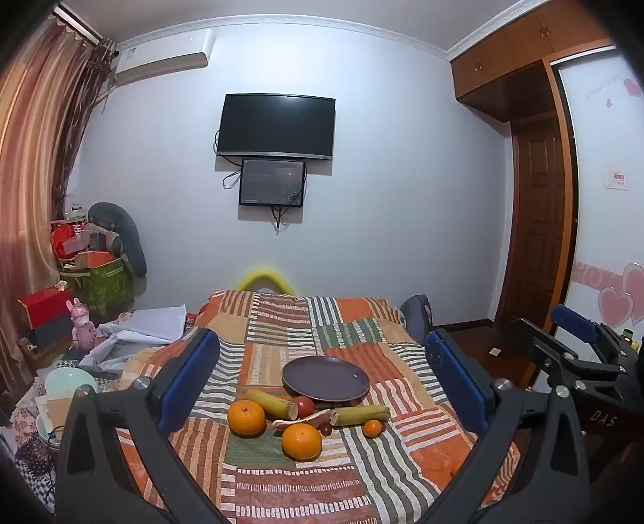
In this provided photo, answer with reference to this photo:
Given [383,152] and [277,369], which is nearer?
[277,369]

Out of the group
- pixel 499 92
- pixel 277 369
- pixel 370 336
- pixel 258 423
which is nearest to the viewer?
pixel 258 423

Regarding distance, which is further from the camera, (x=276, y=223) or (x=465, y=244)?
(x=465, y=244)

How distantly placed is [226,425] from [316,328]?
18.49 inches

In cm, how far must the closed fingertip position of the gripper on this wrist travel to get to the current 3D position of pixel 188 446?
36.0

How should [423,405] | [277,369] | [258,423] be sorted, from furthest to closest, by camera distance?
[277,369] > [423,405] > [258,423]

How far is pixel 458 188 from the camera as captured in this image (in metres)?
1.704

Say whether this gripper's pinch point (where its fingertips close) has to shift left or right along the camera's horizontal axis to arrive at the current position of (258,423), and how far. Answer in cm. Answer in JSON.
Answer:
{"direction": "left", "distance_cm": 10.7}

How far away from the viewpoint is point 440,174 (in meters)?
1.656

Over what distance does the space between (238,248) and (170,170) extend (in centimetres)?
73.1

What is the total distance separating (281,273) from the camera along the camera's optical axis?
161.1cm

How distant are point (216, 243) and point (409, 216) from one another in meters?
1.336

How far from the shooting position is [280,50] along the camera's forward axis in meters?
1.291

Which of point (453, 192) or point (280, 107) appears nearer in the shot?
point (280, 107)

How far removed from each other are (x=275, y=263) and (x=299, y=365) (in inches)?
43.24

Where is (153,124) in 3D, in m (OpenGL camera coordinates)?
(-1.209, 0.959, -1.253)

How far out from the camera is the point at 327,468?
272 millimetres

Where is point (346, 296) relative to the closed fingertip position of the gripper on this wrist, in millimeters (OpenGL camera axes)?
(165, -220, -1587)

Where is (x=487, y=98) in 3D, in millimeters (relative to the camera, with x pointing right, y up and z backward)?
(1324, 1297, -1347)

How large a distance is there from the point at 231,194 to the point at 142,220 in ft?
2.278

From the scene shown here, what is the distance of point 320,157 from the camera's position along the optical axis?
1436 mm

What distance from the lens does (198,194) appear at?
142.3 centimetres

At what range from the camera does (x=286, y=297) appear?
90.4cm

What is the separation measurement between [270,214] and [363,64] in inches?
52.14

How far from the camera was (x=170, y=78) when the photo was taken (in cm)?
119.3

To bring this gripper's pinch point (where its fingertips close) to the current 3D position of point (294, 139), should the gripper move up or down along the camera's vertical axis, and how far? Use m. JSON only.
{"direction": "up", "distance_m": 0.770}

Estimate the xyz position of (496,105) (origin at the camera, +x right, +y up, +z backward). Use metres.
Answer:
(1.455, 1.299, -1.385)
